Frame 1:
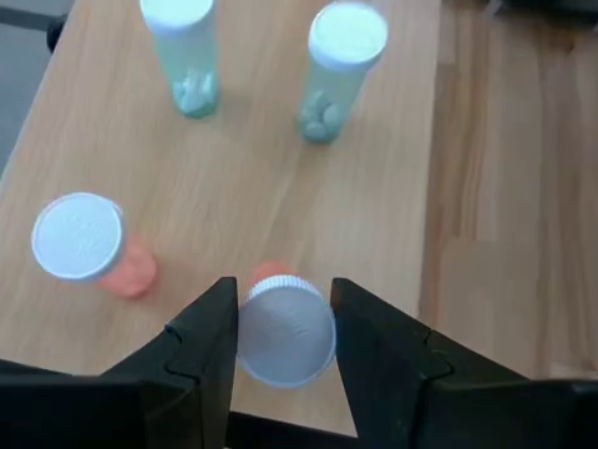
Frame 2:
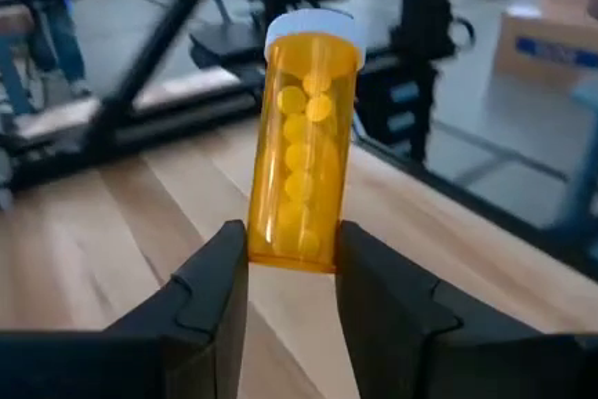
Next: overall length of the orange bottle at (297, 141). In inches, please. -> About 2.2 in
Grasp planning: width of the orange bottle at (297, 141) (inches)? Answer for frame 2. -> About 0.8 in
